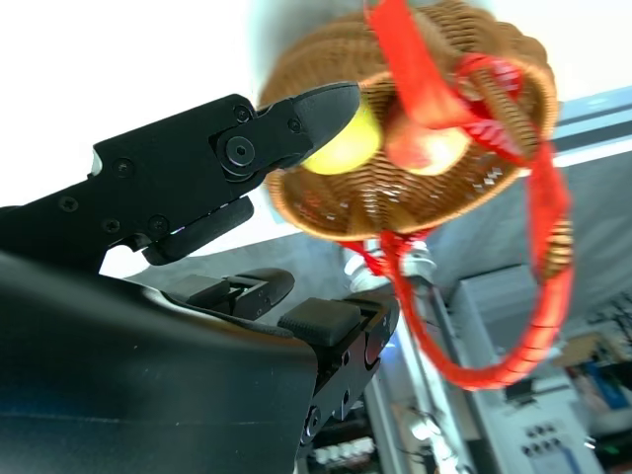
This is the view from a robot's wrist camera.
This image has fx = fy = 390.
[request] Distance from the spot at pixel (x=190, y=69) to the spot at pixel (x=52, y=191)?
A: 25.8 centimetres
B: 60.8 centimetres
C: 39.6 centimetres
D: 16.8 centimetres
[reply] D: 16.8 centimetres
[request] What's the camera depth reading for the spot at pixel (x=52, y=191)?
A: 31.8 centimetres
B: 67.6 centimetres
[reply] A: 31.8 centimetres
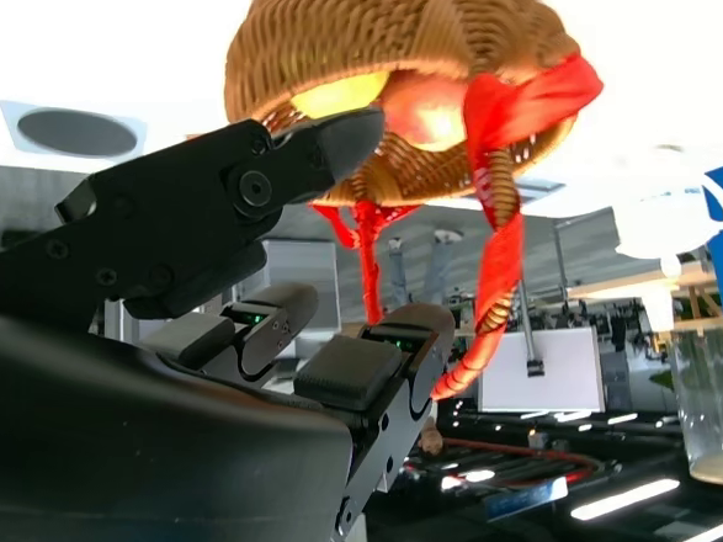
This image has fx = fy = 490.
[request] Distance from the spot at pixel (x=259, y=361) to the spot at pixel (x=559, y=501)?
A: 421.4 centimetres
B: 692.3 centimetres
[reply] A: 421.4 centimetres
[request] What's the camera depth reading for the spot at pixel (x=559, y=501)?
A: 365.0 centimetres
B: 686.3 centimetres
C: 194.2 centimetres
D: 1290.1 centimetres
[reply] A: 365.0 centimetres
